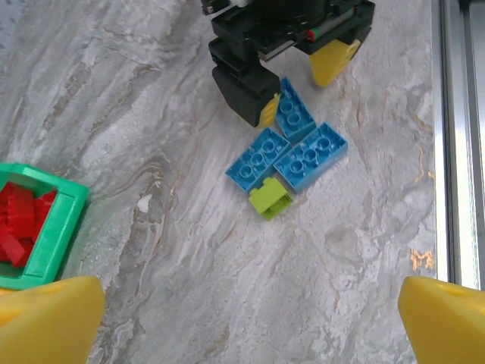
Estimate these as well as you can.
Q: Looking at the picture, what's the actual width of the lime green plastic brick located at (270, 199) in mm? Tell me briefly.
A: It's about 31 millimetres across.
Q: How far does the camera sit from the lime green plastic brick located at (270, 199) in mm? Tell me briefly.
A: 262 millimetres from the camera.
